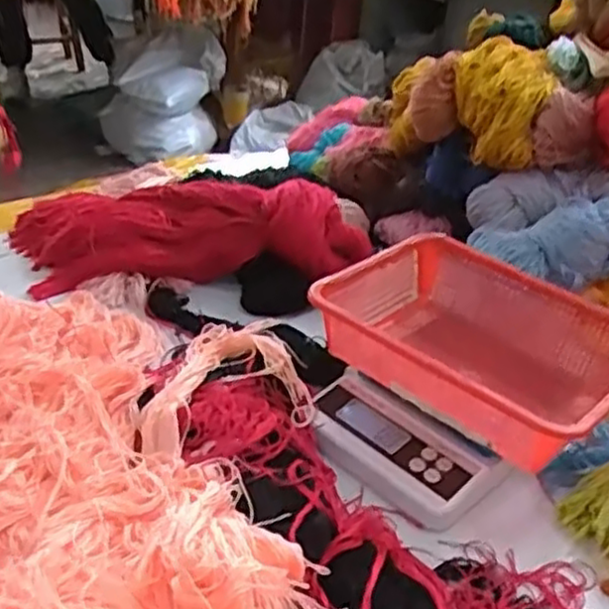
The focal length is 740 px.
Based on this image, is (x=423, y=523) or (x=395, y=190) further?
(x=395, y=190)

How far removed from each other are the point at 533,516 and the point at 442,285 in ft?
0.794

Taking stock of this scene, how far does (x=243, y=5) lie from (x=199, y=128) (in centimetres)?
48.5

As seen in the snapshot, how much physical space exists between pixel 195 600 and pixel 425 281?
1.344ft

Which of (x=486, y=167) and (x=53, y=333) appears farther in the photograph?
(x=486, y=167)

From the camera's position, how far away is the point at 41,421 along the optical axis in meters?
0.555

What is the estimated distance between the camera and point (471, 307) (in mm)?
720

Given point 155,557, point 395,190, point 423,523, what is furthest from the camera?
point 395,190

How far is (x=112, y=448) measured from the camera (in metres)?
0.527

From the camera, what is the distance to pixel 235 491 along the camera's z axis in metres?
0.502

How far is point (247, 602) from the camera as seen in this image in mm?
398

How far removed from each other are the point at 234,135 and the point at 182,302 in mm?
2098

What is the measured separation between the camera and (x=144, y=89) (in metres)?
2.602

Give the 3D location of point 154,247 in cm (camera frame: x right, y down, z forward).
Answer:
(-15.9, -6.0, 78.5)

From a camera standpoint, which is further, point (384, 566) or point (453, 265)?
point (453, 265)

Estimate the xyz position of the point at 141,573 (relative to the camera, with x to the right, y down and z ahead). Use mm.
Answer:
(-97, 161, 435)

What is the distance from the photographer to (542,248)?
2.394ft

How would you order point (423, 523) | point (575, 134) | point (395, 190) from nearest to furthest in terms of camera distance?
point (423, 523), point (575, 134), point (395, 190)

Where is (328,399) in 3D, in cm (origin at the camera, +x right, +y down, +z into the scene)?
(2.1, 8.1, 62.4)

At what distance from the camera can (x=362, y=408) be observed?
61.0 centimetres

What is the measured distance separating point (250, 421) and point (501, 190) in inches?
16.17

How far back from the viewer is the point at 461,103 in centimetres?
82.8

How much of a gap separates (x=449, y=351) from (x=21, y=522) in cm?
38.3
